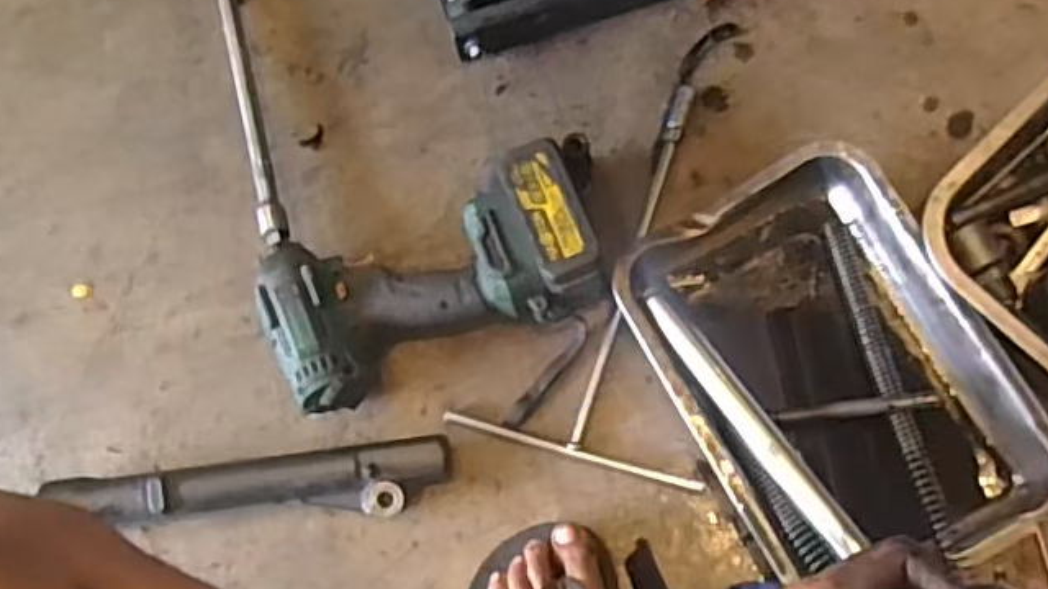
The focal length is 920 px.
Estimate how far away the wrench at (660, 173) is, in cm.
71.2
